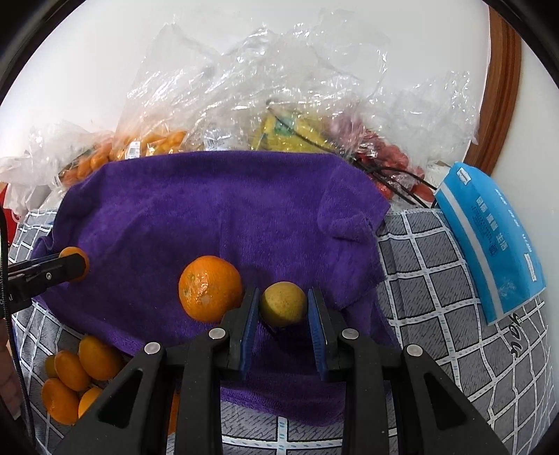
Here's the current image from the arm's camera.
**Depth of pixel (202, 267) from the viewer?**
4.7 inches

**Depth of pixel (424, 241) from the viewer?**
6.8 inches

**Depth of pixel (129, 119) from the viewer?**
10.0 inches

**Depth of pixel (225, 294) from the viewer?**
4.6 inches

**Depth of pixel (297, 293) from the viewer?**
4.8 inches

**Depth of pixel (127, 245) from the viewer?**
6.7 inches

